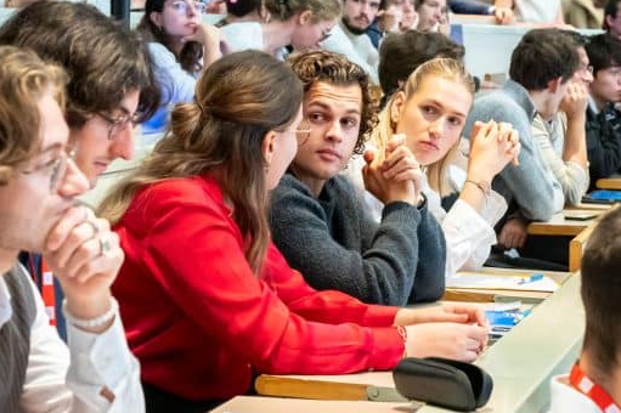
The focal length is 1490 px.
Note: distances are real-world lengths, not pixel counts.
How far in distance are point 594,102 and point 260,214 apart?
433cm

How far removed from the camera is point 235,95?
108 inches

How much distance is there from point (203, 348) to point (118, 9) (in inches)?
58.7

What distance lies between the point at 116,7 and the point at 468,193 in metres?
1.07

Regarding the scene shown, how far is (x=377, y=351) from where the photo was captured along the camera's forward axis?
270 cm

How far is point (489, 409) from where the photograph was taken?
219 cm

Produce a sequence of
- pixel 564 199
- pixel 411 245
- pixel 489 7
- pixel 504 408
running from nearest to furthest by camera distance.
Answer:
1. pixel 504 408
2. pixel 411 245
3. pixel 564 199
4. pixel 489 7

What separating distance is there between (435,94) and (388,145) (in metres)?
0.41

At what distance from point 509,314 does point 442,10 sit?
467 cm

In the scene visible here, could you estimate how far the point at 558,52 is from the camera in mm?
5548

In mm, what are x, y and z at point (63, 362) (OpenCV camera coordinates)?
(-351, 222, 2125)

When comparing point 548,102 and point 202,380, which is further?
point 548,102

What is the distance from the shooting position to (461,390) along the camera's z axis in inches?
84.5

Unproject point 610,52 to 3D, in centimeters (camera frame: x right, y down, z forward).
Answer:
(138, -71, 687)

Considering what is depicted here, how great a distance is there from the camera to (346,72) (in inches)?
129

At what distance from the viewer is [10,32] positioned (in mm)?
2392

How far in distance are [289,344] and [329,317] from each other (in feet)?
1.30

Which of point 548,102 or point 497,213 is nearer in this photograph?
point 497,213

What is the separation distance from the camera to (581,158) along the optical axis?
586cm

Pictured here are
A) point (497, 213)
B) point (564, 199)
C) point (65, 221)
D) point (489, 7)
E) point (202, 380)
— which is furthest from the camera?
point (489, 7)

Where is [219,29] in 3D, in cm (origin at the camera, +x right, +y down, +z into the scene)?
(-35, -68, 569)

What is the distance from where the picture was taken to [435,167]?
427 cm
